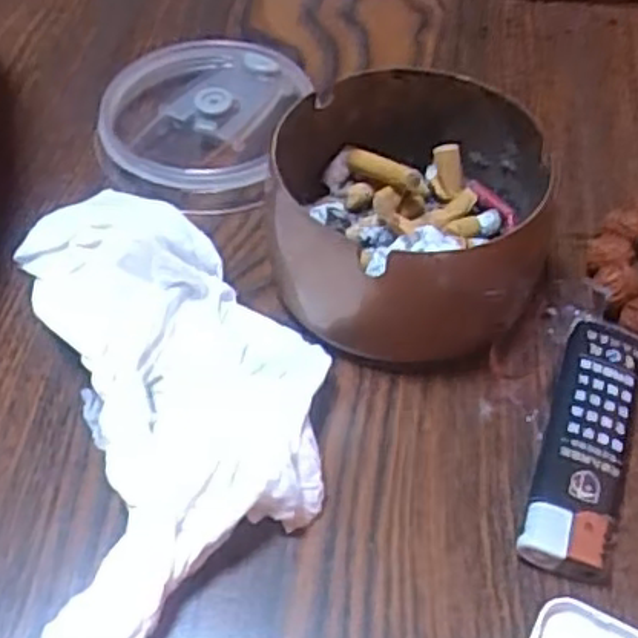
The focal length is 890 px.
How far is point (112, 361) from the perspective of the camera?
24.8cm

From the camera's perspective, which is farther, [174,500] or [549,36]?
[549,36]

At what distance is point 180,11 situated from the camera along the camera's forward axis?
398 mm

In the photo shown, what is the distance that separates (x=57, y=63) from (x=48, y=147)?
0.169 ft

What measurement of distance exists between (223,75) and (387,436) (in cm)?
16.6

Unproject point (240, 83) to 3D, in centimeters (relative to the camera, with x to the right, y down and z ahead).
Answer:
(-3.0, -9.1, 34.4)

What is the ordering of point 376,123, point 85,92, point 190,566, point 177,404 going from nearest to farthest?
point 190,566 < point 177,404 < point 376,123 < point 85,92

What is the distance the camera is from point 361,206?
1.009ft

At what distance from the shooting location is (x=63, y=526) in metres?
0.240

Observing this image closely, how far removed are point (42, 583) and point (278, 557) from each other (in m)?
0.060

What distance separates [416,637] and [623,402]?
9.0cm

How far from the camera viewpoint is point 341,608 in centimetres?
22.4

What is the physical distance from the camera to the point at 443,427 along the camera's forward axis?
0.259m

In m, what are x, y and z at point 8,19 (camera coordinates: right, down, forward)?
(-0.136, -0.131, 0.393)

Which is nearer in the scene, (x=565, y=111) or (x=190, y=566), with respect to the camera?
(x=190, y=566)

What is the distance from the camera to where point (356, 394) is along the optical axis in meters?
0.267

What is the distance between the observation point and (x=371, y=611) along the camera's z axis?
0.223 meters

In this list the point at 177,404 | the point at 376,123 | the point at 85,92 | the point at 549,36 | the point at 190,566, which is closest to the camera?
the point at 190,566

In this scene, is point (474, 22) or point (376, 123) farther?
point (474, 22)

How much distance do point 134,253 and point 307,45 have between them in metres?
0.158

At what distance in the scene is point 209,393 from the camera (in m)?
0.252

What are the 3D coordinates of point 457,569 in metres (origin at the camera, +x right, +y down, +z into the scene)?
(0.036, 0.065, 0.231)

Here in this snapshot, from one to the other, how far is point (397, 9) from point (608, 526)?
262 millimetres
